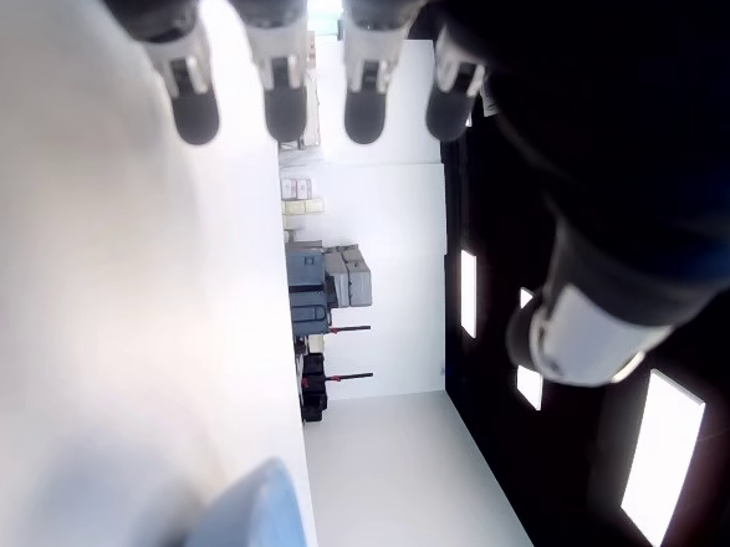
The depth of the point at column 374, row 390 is 441 centimetres.
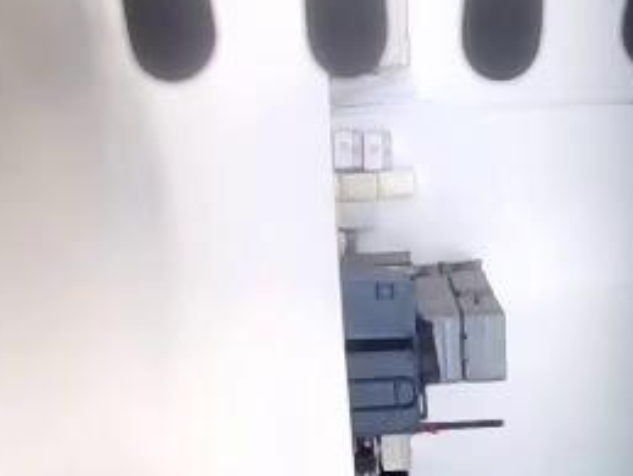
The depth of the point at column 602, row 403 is 405 centimetres.
